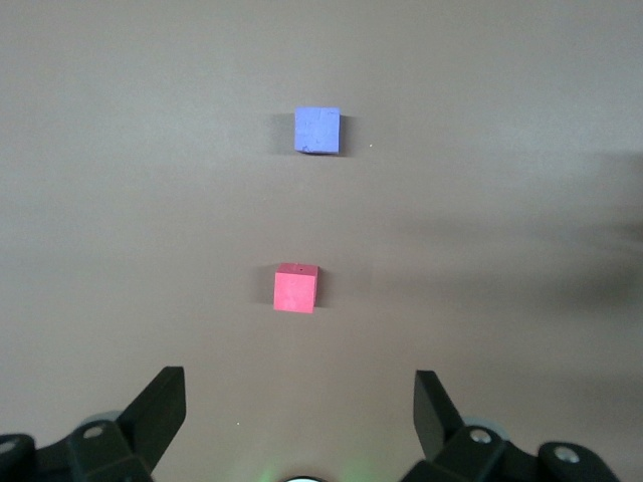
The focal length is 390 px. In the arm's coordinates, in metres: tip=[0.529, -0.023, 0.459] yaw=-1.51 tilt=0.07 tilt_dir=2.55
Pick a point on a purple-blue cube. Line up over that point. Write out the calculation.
Purple-blue cube: at (315, 123)
Where the gripper would land: (331, 241)
Offset right in the image ≈ -0.016 m
Offset up in the image ≈ 0.174 m
Image right, in the arm's axes = (cos(yaw), sin(yaw)) = (cos(-1.51), sin(-1.51)) = (0.061, -0.998)
Image up, in the arm's axes = (-sin(yaw), cos(yaw)) = (0.998, 0.061)
Move = offset right · image right + offset up · image up = -0.016 · (0.061, -0.998) + 0.174 · (0.998, 0.061) = (0.173, 0.027) m
Target = tip + move = (0.529, -0.023) + (0.173, 0.027) = (0.702, 0.004) m
Length of the move = √(0.173² + 0.027²) = 0.175 m
Lined up already (within 0.02 m)? 0.175 ≥ 0.02, so no
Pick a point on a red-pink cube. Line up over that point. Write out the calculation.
Red-pink cube: at (295, 280)
Where the gripper would land: (331, 241)
Offset right in the image ≈ -0.051 m
Offset up in the image ≈ -0.050 m
Image right, in the arm's axes = (cos(yaw), sin(yaw)) = (cos(-1.51), sin(-1.51)) = (0.061, -0.998)
Image up, in the arm's axes = (-sin(yaw), cos(yaw)) = (0.998, 0.061)
Move = offset right · image right + offset up · image up = -0.051 · (0.061, -0.998) + (-0.050) · (0.998, 0.061) = (-0.053, 0.048) m
Target = tip + move = (0.529, -0.023) + (-0.053, 0.048) = (0.476, 0.025) m
Length of the move = √((-0.053)² + 0.048²) = 0.072 m
Lined up already (within 0.02 m)? 0.072 ≥ 0.02, so no
